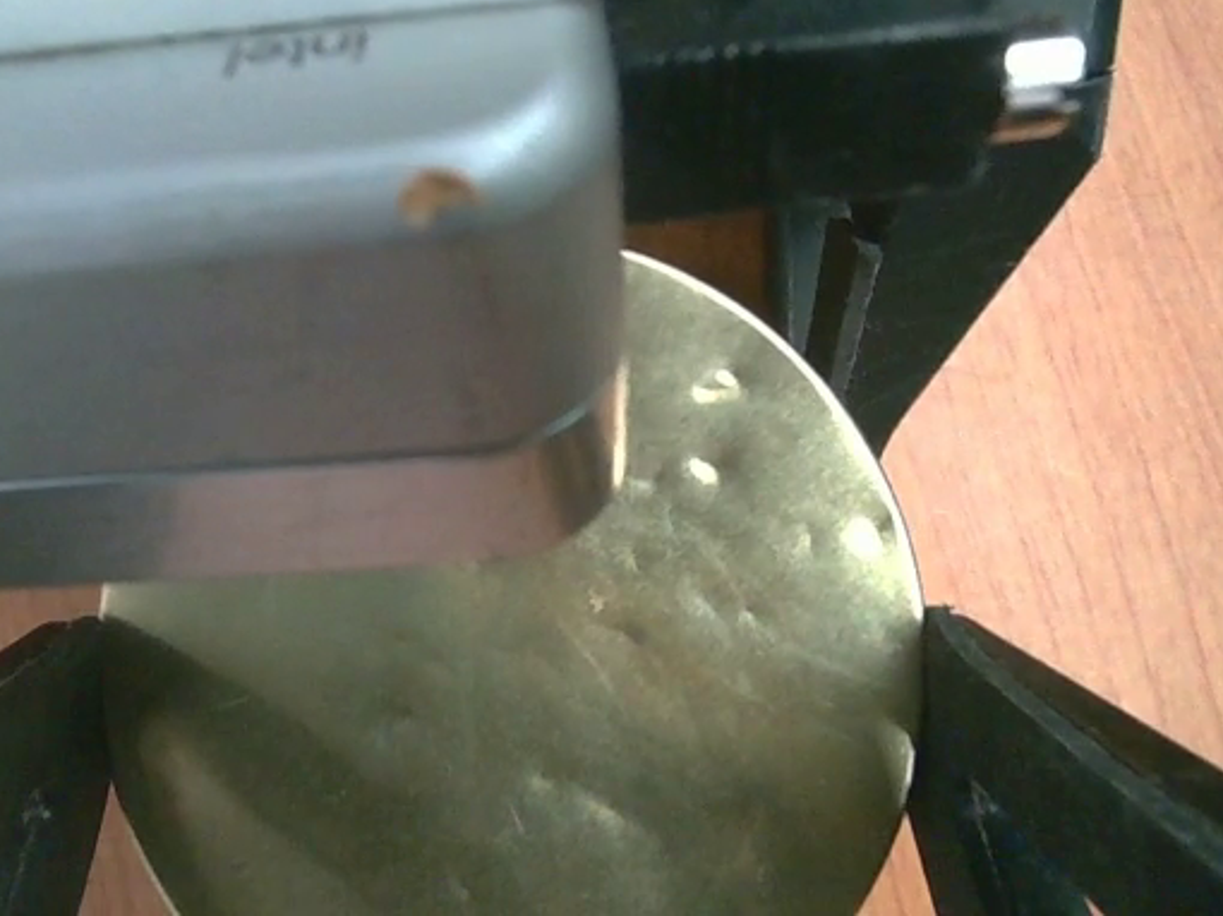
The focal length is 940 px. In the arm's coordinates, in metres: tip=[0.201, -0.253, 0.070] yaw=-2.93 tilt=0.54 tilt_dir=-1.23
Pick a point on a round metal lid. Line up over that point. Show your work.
Round metal lid: pixel (655, 713)
Spot straight below the gripper: (506, 683)
Offset right in the image ≈ 0.015 m
Offset up in the image ≈ -0.001 m
Image right, in the arm's axes = (cos(yaw), sin(yaw)) = (cos(-2.93), sin(-2.93)) = (-0.978, -0.210)
Image up, in the arm's axes = (-sin(yaw), cos(yaw)) = (0.210, -0.978)
Move = offset right × image right + offset up × image up = 0.015 × (-0.978, -0.210) + (-0.001) × (0.210, -0.978) = (-0.015, -0.002) m
Target = tip + move = (0.201, -0.253) + (-0.015, -0.002) = (0.186, -0.255) m
Length of the move = √((-0.015)² + (-0.002)²) = 0.015 m
Lined up to begin with (within 0.02 m)? 0.015 < 0.02, so yes
